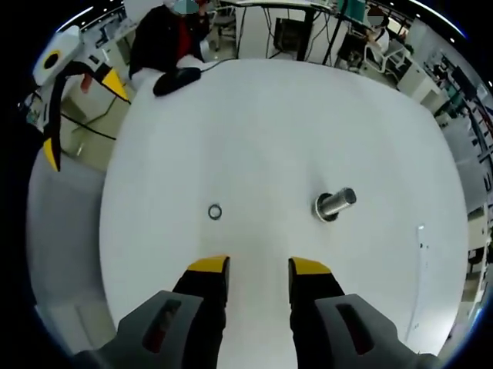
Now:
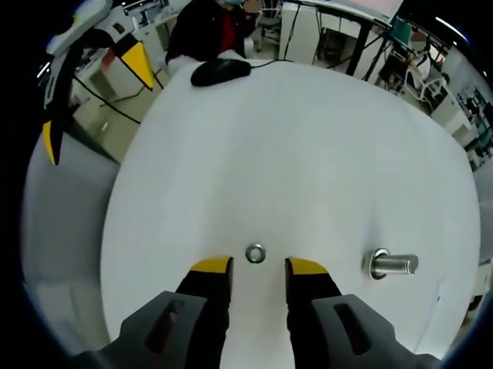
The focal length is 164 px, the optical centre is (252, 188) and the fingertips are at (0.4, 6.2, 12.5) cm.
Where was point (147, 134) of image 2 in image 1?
[124, 147]
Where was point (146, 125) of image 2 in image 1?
[122, 139]
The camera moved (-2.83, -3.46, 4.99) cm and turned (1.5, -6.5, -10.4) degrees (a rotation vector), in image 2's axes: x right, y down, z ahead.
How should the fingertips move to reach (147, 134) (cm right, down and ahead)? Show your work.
Same point in image 1: (124, 147)
Lens distortion: too large to triangulate
Depth ~ 20.3 cm
Right of the camera ~ -16.0 cm
Down from the camera ~ -8.2 cm
From the fingertips = (right, down, depth) - fingertips = (-16.0, -8.2, 20.3) - (0.4, 6.2, 12.5) = (-16.4, -14.4, 7.8) cm
Between the fingers? no
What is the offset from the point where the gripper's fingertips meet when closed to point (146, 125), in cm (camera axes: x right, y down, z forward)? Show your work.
Same point in image 1: (122, 139)
Lens distortion: too large to triangulate
Depth ~ 21.0 cm
Right of the camera ~ -17.1 cm
Down from the camera ~ -10.1 cm
From the fingertips = (right, down, depth) - fingertips = (-17.1, -10.1, 21.0) - (0.4, 6.2, 12.5) = (-17.5, -16.3, 8.5) cm
Between the fingers? no
